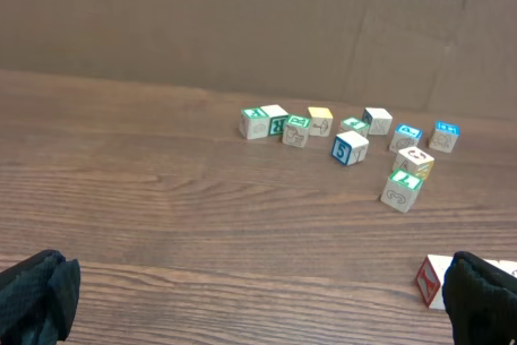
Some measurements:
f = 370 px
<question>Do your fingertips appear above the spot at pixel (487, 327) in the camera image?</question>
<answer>yes</answer>
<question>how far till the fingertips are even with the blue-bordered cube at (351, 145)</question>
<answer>32.6 centimeters</answer>
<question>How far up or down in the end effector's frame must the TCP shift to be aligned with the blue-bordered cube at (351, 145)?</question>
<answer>down: 12.5 centimeters</answer>
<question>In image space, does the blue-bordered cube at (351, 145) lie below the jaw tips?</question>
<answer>no</answer>
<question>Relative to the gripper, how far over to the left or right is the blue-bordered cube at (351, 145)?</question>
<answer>right: 12.4 centimeters</answer>
